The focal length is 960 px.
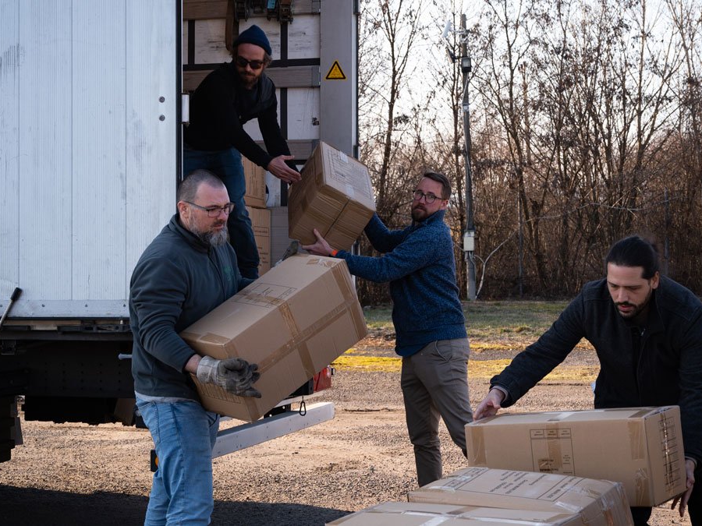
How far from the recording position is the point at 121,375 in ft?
15.2

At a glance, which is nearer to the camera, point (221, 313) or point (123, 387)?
point (221, 313)

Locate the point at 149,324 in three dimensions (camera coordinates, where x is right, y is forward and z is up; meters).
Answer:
(-0.74, 3.51, -0.23)

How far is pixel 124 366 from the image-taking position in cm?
461

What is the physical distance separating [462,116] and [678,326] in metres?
19.7

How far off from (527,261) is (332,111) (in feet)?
58.1

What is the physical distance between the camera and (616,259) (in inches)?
139

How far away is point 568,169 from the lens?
23.7 meters

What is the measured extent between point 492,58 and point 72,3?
822 inches

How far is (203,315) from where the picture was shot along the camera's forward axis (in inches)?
149

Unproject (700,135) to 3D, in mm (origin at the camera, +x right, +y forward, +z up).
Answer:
(8285, 22867, 3011)

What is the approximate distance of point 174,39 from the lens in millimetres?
4261

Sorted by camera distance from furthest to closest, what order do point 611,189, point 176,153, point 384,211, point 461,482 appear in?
point 611,189 → point 384,211 → point 176,153 → point 461,482

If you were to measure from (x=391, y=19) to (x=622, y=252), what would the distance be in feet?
63.2

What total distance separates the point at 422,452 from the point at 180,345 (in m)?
1.95

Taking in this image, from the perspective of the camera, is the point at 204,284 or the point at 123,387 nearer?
the point at 204,284

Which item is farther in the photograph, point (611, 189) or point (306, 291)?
point (611, 189)

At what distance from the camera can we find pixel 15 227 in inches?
174

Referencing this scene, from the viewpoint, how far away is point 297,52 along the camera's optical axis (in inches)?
241

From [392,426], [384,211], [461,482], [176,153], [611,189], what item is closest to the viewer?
[461,482]

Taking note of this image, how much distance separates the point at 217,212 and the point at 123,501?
2952 mm

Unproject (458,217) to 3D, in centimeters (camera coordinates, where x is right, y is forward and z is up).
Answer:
(266, 2396, 114)

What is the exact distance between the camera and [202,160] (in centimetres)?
524
